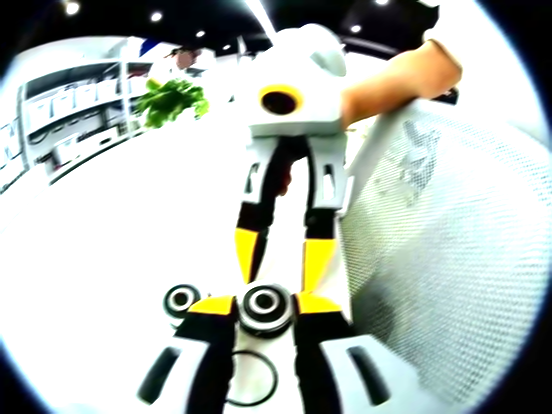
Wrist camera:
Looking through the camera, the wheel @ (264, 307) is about 118 mm away.
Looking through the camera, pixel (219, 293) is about 144 mm away.
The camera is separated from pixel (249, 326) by 108 mm.
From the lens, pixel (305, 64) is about 86 mm away.
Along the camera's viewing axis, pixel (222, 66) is 4313 mm out.
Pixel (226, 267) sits 169 mm from the camera.
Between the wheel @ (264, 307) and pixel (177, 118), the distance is 844 mm.
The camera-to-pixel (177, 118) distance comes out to 682 mm.
